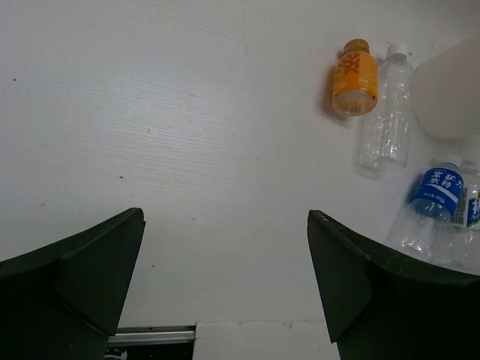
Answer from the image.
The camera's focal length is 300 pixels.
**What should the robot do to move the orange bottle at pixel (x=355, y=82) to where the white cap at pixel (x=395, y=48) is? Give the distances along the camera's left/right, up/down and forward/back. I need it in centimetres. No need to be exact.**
Right 10cm, then up 8cm, then forward 7cm.

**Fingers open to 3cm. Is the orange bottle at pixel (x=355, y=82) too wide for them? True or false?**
True.

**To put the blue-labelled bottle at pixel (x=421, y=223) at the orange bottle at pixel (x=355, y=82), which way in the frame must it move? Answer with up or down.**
Up.

